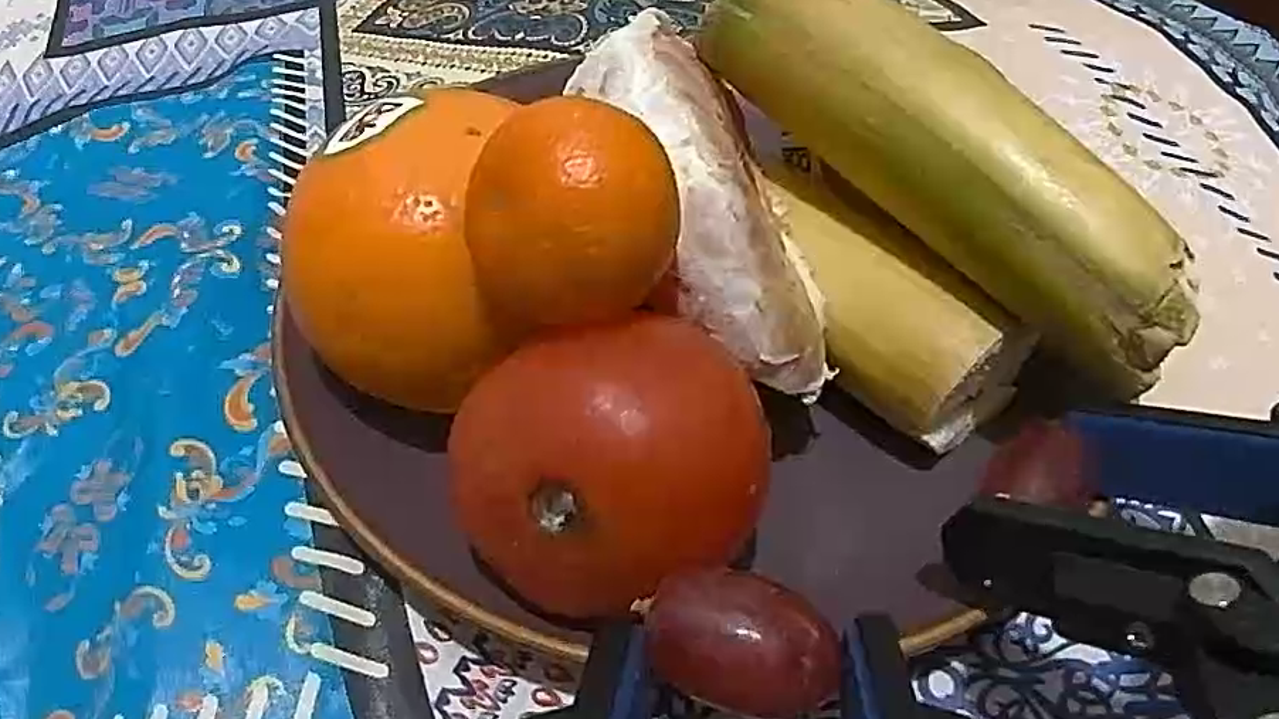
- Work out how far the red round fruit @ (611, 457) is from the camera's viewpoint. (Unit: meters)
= 0.117
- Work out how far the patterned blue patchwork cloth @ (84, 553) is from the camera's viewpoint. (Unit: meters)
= 0.138
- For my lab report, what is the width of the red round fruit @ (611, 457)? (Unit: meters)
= 0.048
